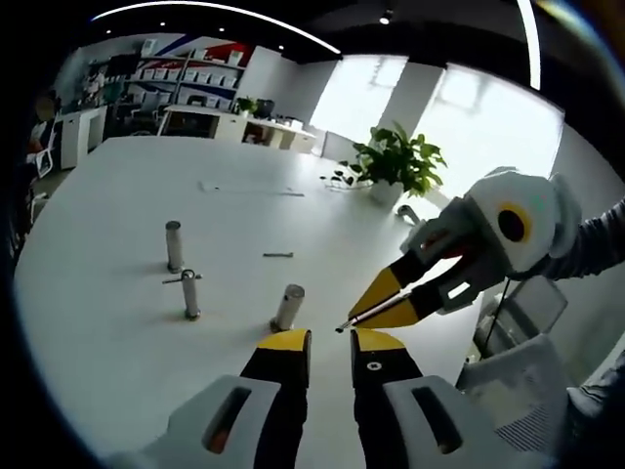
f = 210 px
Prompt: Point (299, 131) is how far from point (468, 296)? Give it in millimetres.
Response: 3368 millimetres

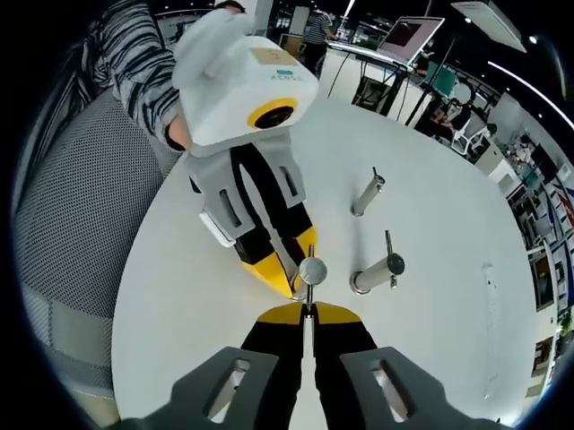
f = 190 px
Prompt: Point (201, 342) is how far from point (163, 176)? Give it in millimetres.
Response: 243 millimetres

